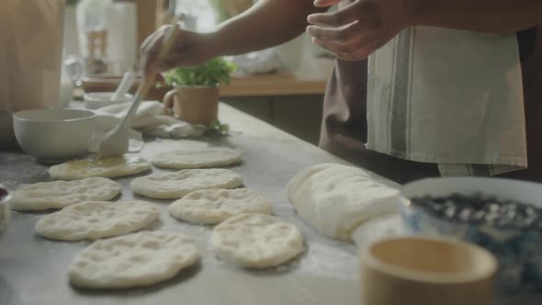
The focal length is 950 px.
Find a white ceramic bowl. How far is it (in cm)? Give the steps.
Position in the image: (53, 132)
Edges: (15, 132), (92, 132)
Span in pixels = 92 - 15 = 77 px
Actual span ≈ 11.8 cm
Distance from the camera = focal length · actual span / span in pixels = 950 · 11.8 / 77 = 145.6 cm
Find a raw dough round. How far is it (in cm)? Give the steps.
Position in the image: (132, 260)
Edges: (68, 272), (197, 249)
Span in pixels = √((197 - 68)² + (272 - 249)²) = 131 px
Actual span ≈ 14.9 cm
Distance from the camera = focal length · actual span / span in pixels = 950 · 14.9 / 131 = 108.1 cm
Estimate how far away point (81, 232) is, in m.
1.15
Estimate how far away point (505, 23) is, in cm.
135.3
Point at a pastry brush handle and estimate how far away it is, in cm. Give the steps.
Position in the image: (152, 77)
Edges: (124, 125), (179, 16)
Span in pixels = √((179 - 124)² + (125 - 16)²) = 122 px
Actual span ≈ 20.7 cm
Distance from the camera = focal length · actual span / span in pixels = 950 · 20.7 / 122 = 161.2 cm
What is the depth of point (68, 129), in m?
1.45
